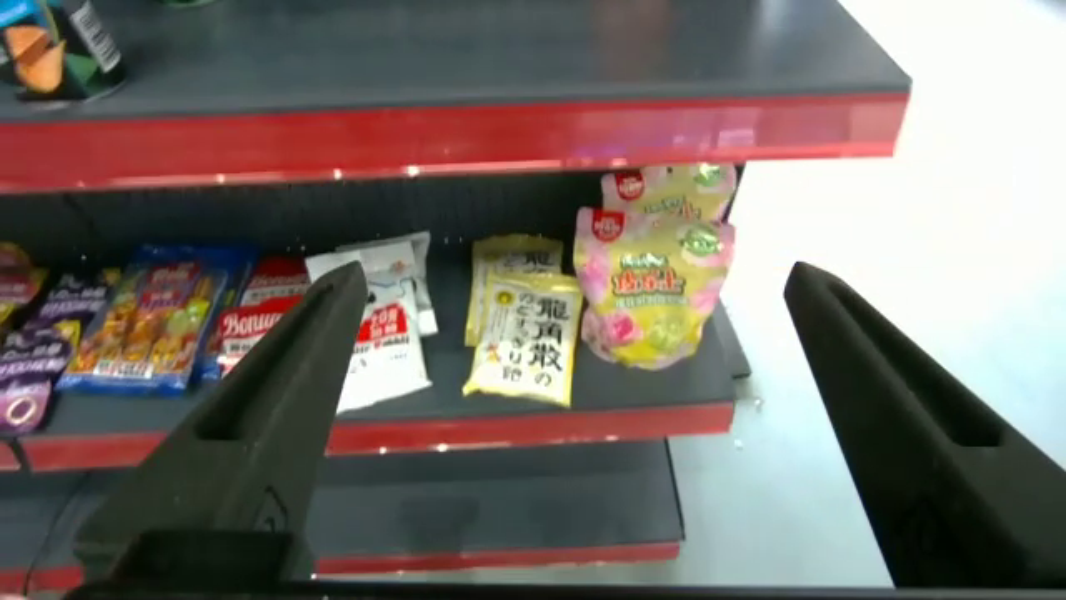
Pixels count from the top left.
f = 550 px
Input: 6 in wide hole, the yellow packet near x=523, y=355 pass or not
1. Yes 2. No
Output: 1.
Input: Where along the depth axis is the can near x=60, y=59, counting from the camera?
1. 7.2 in 2. 12.7 in
Output: 2.
Input: How far away does the yellow packet near x=523, y=355 sit from the point where this was shot?
1. 18.8 in 2. 27.1 in 3. 13.1 in
Output: 2.
